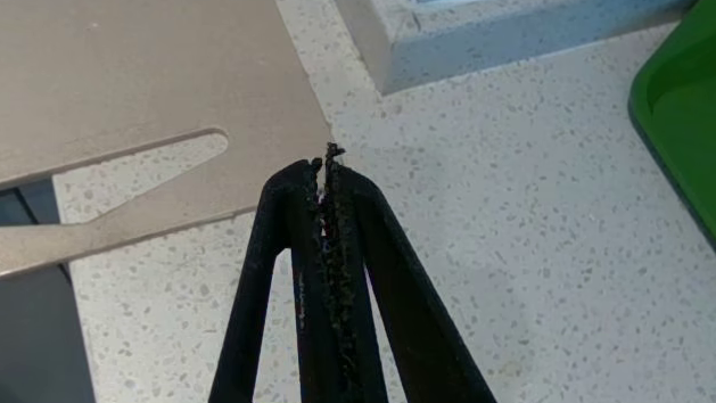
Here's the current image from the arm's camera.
Question: How far off is the spot at (186,11) from whoever took this picture? A rough figure will do.
Answer: 377 mm

Question: how far between the cutting board at (19,6) and the spot at (76,142)
A rough figure will do.
Answer: 96 mm

Question: farther from camera: the spot at (189,368) or the spot at (660,104)?
Answer: The spot at (660,104)

Question: How far do you reckon the spot at (665,33) is from the spot at (161,125)? A rough figure will do.
Answer: 265 mm

